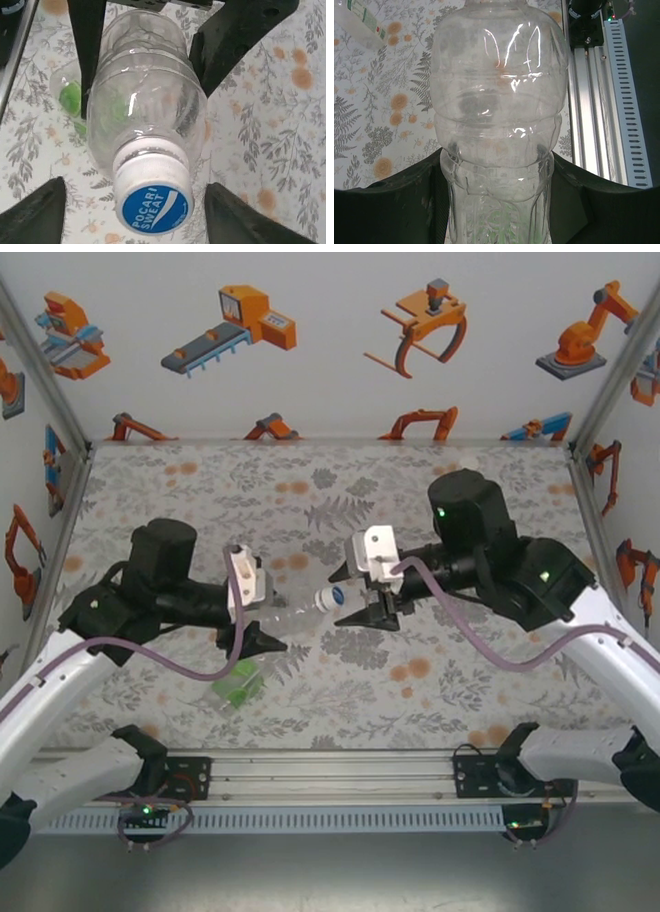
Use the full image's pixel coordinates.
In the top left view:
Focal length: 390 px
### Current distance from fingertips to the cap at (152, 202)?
0.9cm

